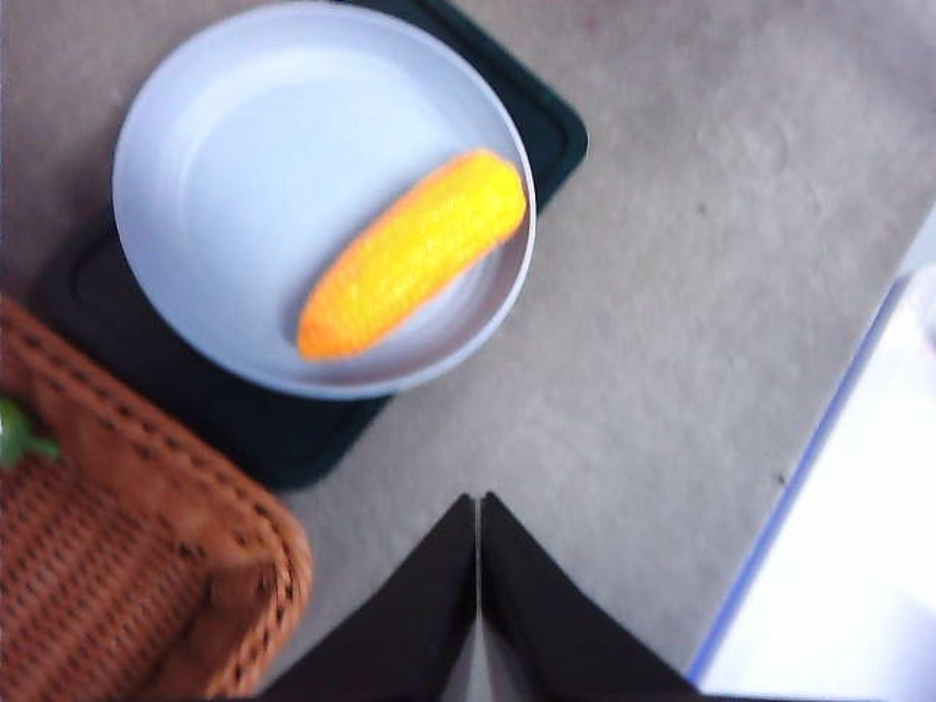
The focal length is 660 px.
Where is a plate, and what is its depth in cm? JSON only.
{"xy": [297, 116], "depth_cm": 36.6}
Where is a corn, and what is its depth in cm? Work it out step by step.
Location: (465, 208)
Endpoints: (297, 342), (513, 170)
Apparent size = √((513 − 297)² + (342 − 170)²) = 276 px
Actual size ≈ 14.1 cm
Depth = focal length × actual size ÷ apparent size = 660 × 14.1 ÷ 276 = 33.7 cm
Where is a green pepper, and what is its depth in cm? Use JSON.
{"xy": [18, 439], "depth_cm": 26.9}
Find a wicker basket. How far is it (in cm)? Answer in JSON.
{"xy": [157, 574], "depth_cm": 29.6}
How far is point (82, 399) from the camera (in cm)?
26.2
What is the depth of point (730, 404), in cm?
38.8
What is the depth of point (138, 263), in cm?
30.0
